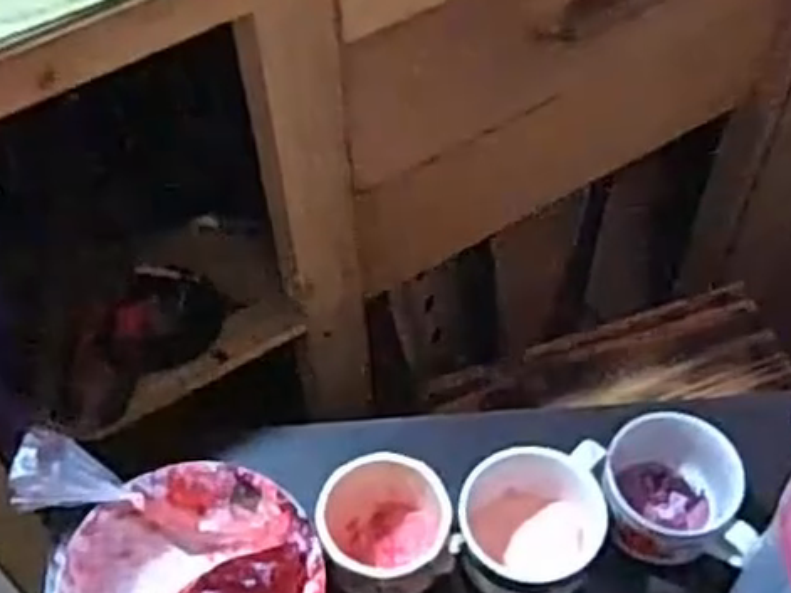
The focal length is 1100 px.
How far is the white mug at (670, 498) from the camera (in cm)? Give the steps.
Endpoints: (601, 484), (746, 484)
Actual size ≈ 9.1 cm
Apparent size = 746 - 601 = 145 px
Depth = focal length * actual size / apparent size = 1100 * 9.1 / 145 = 69.0 cm
